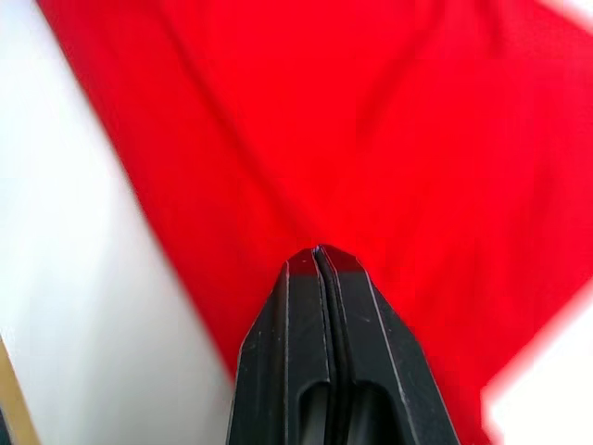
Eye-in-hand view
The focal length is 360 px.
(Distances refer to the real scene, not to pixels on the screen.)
How far is pixel (556, 260) located from pixel (139, 181)? Reply in plain English. -> It comes to 0.148 m.
Checking: how far is pixel (347, 117) from my camera right now? Reply in plain English. -> Its depth is about 0.154 m.
I want to know how far pixel (334, 136) is from the camera. Reply in plain English. -> It's roughly 0.147 m from the lens.
Pixel (166, 311) is how far from pixel (149, 239)? Reply in plain English. -> 0.026 m or so.
